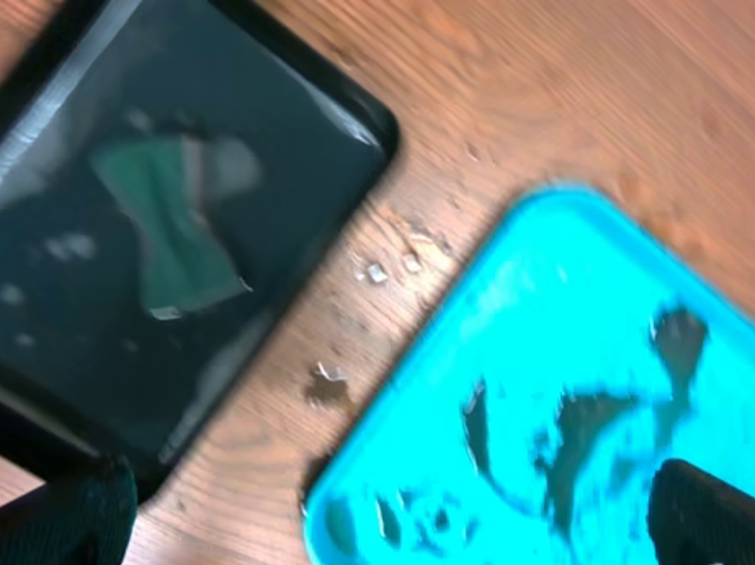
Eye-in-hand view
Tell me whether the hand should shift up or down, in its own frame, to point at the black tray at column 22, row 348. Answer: down
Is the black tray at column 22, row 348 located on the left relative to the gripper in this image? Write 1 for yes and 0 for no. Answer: 1
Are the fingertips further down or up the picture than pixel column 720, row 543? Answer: up
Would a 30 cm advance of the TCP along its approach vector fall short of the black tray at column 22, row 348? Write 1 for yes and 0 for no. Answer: 0
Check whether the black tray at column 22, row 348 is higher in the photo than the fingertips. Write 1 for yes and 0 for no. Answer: 1
